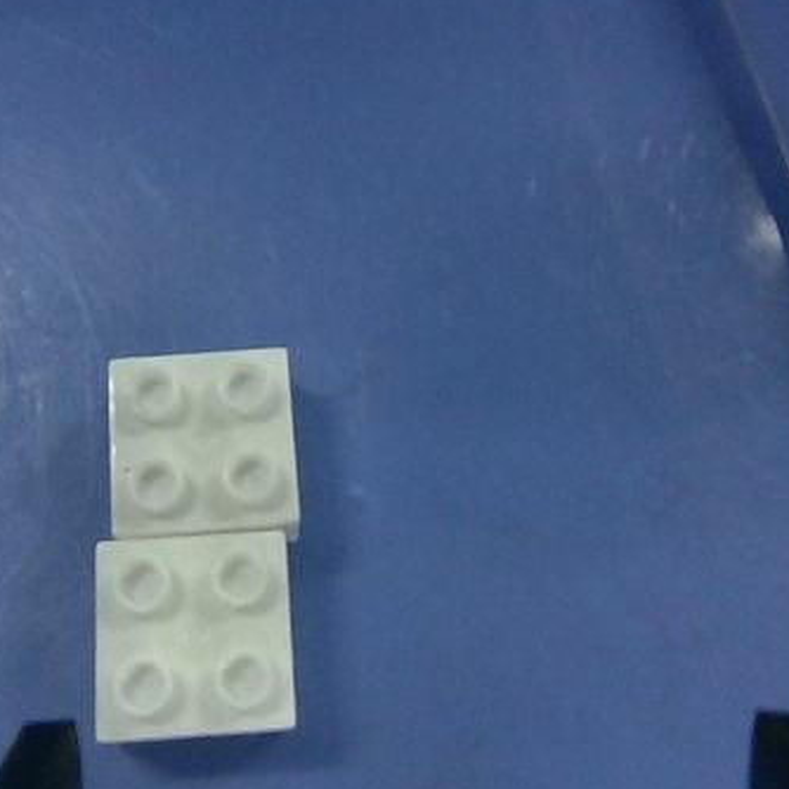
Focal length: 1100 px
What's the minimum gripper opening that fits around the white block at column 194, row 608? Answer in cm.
3.1

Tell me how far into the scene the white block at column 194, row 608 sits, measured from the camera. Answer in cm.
18.1

